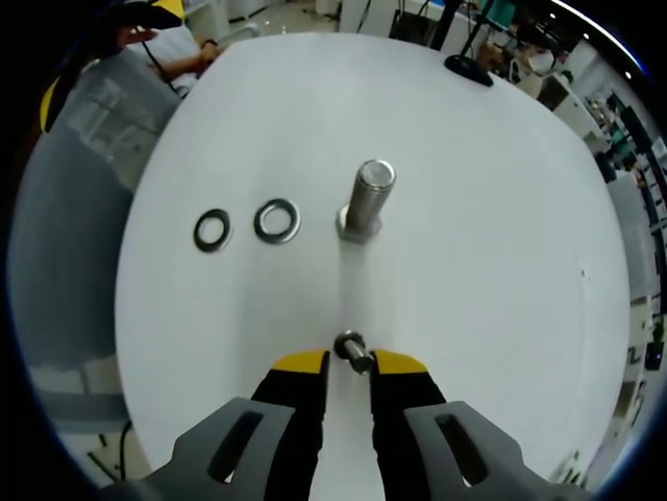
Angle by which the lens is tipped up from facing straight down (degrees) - 16°
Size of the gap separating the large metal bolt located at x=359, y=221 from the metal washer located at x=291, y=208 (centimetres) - 2.6cm
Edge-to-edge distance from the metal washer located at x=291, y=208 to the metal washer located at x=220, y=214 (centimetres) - 1.7cm
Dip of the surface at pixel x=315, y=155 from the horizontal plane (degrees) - 0°
